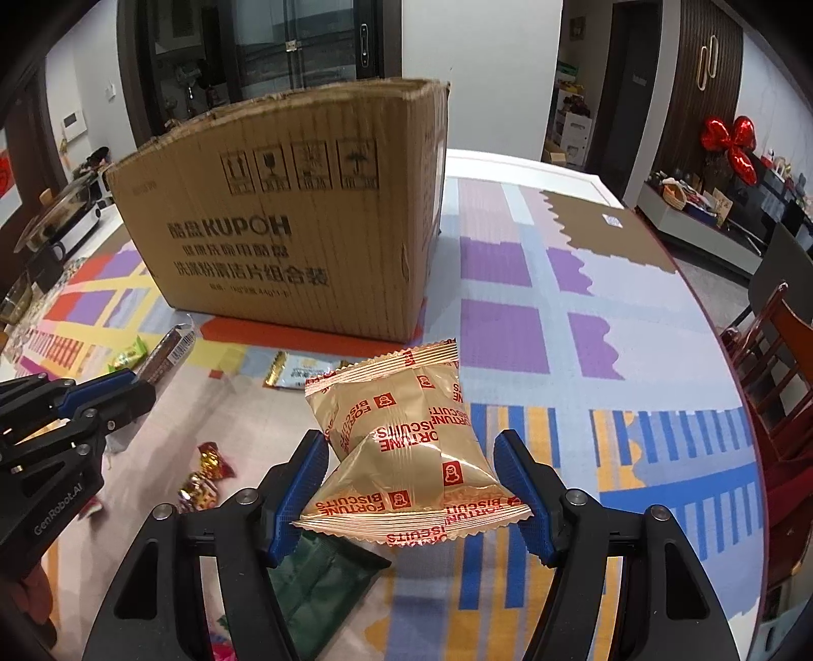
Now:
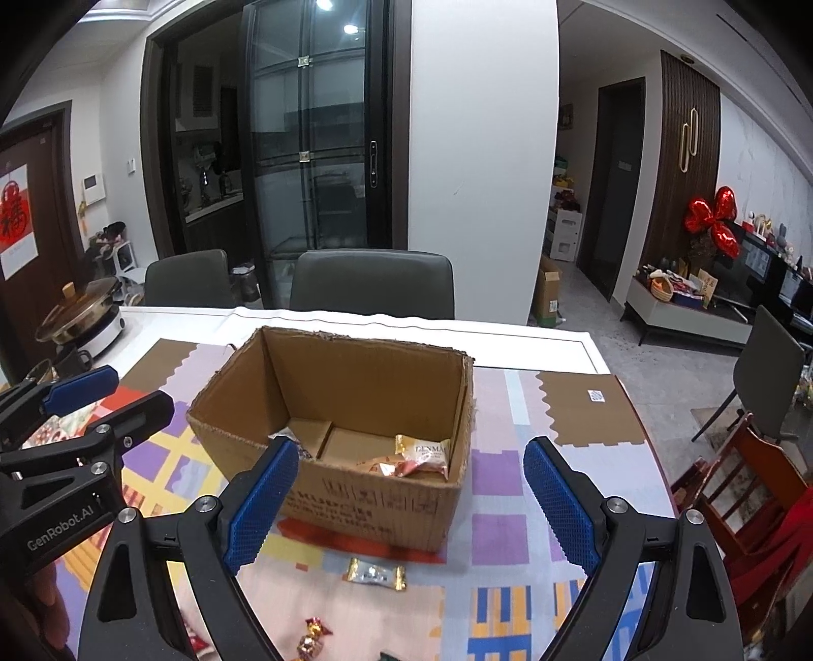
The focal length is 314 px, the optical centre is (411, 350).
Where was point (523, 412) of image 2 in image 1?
[525, 214]
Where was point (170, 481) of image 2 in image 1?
[110, 317]
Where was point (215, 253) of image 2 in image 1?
hidden
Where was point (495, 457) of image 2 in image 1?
[492, 246]
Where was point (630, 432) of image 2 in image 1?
[658, 260]
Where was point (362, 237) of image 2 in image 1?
hidden
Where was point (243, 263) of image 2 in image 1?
hidden
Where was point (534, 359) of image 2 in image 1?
[538, 183]
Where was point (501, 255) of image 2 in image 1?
[502, 130]
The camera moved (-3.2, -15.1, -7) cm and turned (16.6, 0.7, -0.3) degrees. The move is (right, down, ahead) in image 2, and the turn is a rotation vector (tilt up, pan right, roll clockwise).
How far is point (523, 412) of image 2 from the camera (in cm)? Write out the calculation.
Match in image 1: (525, 214)
Lens distortion: too large to triangulate
Depth by eye ≈ 43.7 cm
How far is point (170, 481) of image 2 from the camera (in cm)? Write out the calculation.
Match in image 1: (110, 317)
Lens distortion: too large to triangulate
Depth by eye ≈ 30.6 cm
